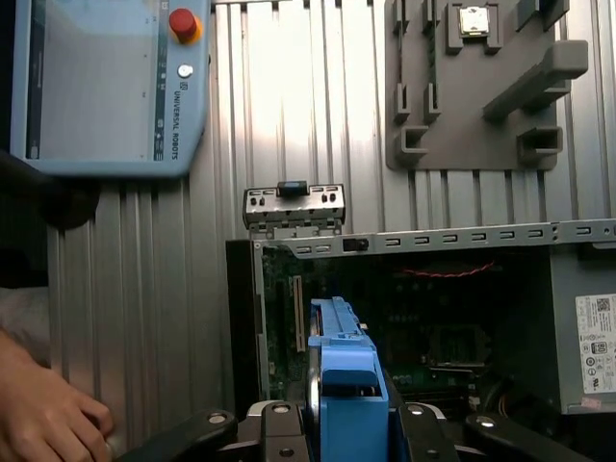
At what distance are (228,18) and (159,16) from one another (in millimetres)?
83

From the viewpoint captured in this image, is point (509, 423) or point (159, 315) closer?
point (509, 423)

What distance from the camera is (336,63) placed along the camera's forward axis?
0.471 metres

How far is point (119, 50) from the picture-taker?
1.466 ft

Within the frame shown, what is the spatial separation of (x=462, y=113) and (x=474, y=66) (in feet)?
0.195

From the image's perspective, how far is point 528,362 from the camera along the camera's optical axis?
34.5cm

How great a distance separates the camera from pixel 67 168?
17.22 inches

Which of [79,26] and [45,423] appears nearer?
[45,423]

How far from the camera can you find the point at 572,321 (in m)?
0.303

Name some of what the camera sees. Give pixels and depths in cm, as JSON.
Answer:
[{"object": "case", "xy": [433, 238], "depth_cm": 29.1}, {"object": "teach pendant", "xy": [107, 87], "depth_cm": 44.5}, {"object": "disk", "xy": [346, 386], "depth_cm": 11.6}]

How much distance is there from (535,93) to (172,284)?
455 millimetres

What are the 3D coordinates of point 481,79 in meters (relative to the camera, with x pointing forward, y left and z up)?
(0.461, -0.212, 0.191)

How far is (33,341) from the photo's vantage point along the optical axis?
605 millimetres

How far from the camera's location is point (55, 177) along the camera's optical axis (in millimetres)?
438

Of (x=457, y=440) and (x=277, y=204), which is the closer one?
(x=457, y=440)

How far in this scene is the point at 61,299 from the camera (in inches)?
18.44

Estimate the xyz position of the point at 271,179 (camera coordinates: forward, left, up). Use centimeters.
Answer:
(46.7, 4.4, 6.9)

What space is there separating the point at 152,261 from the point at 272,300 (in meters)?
0.158
